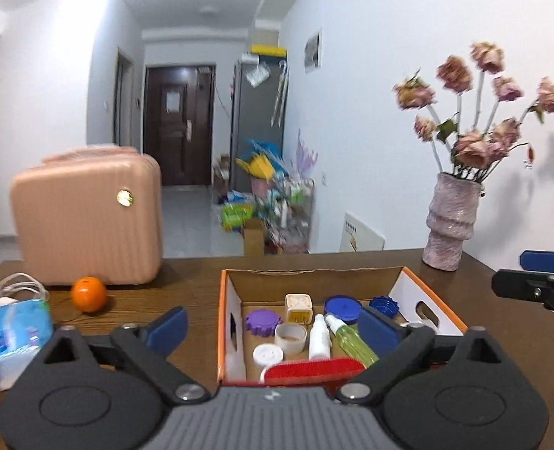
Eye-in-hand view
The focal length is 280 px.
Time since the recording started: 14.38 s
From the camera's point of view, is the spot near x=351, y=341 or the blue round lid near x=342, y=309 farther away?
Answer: The blue round lid
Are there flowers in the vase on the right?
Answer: Yes, dried-looking pink ones.
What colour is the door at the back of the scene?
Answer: The door at the back is dark brown.
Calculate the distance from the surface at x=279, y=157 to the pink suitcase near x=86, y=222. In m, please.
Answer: Approx. 2.399 m
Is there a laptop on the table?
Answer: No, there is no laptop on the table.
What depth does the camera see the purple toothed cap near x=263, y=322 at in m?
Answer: Approx. 0.396 m
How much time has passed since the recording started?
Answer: 14.38 s have passed since the recording started.
